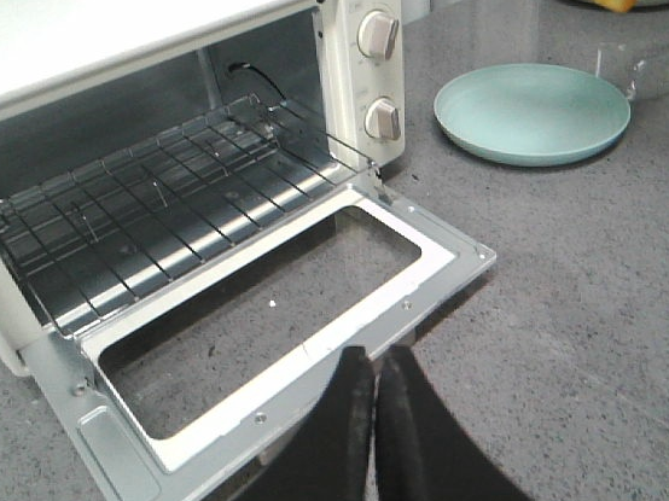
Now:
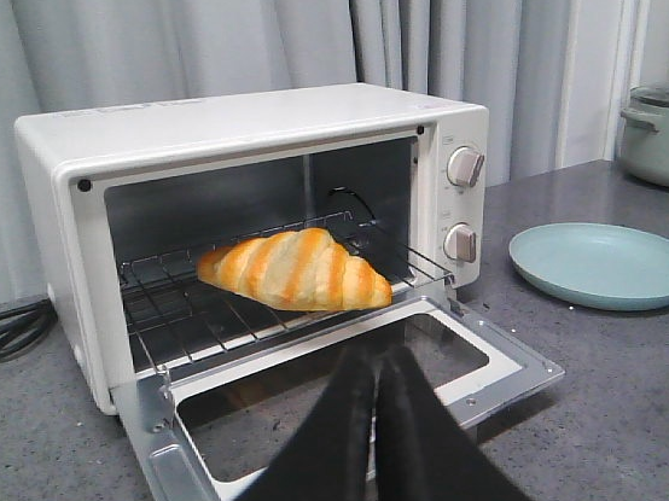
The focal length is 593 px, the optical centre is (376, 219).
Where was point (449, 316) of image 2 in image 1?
[378, 205]
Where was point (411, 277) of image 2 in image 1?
[332, 162]
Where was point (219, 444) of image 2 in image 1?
[154, 382]
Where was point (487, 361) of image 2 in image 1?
[419, 253]
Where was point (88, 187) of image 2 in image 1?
out of view
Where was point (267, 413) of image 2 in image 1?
[200, 338]
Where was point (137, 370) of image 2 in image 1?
[41, 323]
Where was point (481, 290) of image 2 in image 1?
[408, 158]
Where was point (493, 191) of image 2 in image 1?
[413, 28]
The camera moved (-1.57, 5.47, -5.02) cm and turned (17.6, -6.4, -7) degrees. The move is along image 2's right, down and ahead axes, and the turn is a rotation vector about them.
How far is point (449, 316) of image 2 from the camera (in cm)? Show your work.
In image 1: (378, 205)
Lens distortion: small
With the camera's turn undone = (378, 205) rotated by (-17.6, 6.4, 7) degrees = (437, 397)
Parallax in y = 397 − 316 = 81 px
Pixels from centre = 397 − 219 = 178 px
Depth = (focal length × move down − pixels from centre × move ahead) / parallax = (593 × 5.47 − 178 × (-5.02)) / 81 = (3243.71 − (-893.56)) / 81 = 4137.27 / 81 = 51.1 cm
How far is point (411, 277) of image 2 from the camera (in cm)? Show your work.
In image 1: (332, 162)
Lens distortion: small
With the camera's turn undone = (332, 162) rotated by (-17.6, 6.4, 7) degrees = (395, 345)
Parallax in y = 345 − 277 = 68 px
Pixels from centre = 345 − 219 = 126 px
Depth = (focal length × move down − pixels from centre × move ahead) / parallax = (593 × 5.47 − 126 × (-5.02)) / 68 = (3243.71 − (-632.52)) / 68 = 3876.23 / 68 = 57.0 cm
